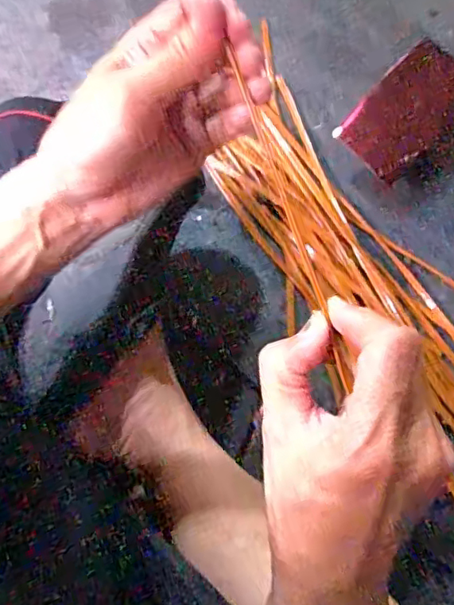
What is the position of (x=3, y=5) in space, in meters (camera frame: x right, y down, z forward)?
(-0.281, -0.383, 0.736)

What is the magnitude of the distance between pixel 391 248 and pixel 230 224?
0.178 meters

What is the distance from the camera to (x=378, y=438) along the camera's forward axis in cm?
21.5

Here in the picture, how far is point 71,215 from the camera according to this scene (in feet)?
0.996

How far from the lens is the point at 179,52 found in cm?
25.9

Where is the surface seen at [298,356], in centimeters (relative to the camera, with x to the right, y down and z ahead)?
(3.3, 2.3, 25.5)

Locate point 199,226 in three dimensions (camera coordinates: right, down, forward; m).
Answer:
(-0.026, -0.086, 0.622)

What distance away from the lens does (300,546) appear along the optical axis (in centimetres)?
24.1

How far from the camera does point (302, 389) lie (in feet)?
0.830

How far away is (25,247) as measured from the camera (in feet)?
1.027

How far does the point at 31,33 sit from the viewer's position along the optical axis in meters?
0.724

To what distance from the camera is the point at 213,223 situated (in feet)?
2.035

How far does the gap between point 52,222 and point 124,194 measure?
1.62 inches

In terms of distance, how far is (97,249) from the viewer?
1.602 ft

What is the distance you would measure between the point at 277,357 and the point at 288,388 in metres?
0.015
